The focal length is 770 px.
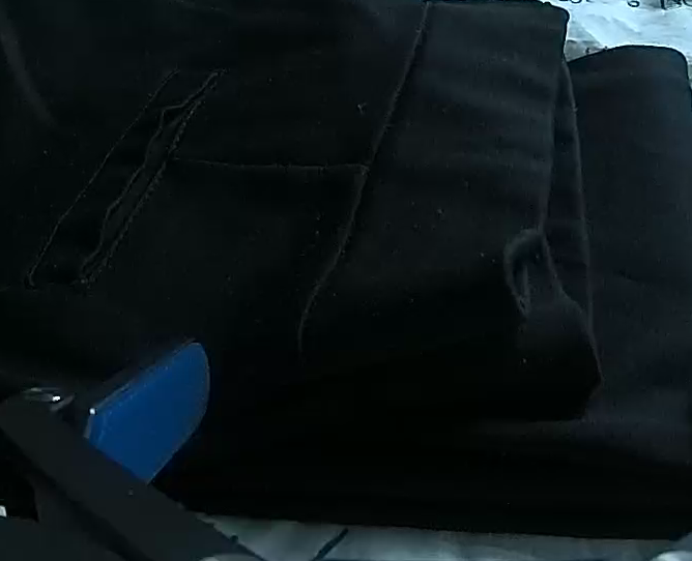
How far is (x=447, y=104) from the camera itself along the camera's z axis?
0.19 m

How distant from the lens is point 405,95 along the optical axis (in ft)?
0.65

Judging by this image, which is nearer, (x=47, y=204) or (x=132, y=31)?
(x=47, y=204)

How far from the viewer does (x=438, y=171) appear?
0.18 metres

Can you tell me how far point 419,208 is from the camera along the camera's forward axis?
0.542 feet

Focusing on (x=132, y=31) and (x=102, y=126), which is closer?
(x=102, y=126)

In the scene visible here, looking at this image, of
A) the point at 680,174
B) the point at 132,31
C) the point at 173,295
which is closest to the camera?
the point at 173,295

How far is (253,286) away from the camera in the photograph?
0.514 ft

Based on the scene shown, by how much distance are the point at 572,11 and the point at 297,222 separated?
18.0 cm

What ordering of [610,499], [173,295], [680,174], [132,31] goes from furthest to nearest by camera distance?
1. [132,31]
2. [680,174]
3. [173,295]
4. [610,499]

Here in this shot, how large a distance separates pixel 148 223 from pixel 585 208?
0.10 meters

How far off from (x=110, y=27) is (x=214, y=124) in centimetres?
8.8

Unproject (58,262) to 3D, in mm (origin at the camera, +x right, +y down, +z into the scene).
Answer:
(-68, -3, 175)

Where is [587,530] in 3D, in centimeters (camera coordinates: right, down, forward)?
(4.2, 4.6, 13.0)

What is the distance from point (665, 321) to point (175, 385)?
0.10 metres

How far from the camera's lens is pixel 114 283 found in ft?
0.55

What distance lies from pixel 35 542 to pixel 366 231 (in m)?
0.11

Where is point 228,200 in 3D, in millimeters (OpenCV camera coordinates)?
(-28, -18, 179)

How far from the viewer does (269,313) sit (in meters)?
0.15

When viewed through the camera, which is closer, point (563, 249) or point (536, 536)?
point (536, 536)

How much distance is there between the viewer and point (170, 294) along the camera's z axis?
161 millimetres

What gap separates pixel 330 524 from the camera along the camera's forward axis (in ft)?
0.47

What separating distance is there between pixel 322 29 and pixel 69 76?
0.286 ft
